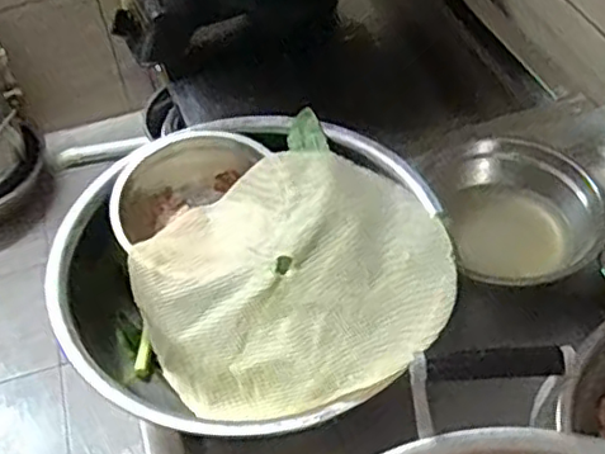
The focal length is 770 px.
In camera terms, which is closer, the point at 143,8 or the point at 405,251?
the point at 405,251

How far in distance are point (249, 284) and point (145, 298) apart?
0.093m

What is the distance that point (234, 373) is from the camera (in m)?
0.630

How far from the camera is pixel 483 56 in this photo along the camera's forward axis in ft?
4.756

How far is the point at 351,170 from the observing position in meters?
0.734

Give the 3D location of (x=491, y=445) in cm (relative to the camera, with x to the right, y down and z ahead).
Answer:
(10.2, 11.8, 41.3)

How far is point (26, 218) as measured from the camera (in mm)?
1965

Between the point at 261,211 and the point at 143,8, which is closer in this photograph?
the point at 261,211

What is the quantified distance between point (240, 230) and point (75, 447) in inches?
42.43

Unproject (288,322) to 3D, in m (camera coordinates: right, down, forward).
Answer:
(-0.012, 0.080, 0.640)

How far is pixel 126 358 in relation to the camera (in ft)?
2.290

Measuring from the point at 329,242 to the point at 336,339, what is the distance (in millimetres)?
98

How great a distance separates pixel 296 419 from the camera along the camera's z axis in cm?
56.3

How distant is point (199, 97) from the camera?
4.655ft

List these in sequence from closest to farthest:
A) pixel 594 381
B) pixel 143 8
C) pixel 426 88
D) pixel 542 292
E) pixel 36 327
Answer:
pixel 594 381
pixel 542 292
pixel 143 8
pixel 426 88
pixel 36 327

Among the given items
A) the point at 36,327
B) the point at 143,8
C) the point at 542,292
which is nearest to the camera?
the point at 542,292

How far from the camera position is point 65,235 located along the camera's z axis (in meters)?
0.686

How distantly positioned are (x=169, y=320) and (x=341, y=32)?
85.7 centimetres

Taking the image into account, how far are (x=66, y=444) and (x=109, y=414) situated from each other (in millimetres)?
117

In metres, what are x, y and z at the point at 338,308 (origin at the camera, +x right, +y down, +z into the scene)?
(0.030, 0.069, 0.645)

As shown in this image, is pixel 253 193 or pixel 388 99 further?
pixel 388 99

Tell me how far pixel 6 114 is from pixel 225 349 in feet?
4.967

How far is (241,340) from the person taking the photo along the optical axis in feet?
2.082
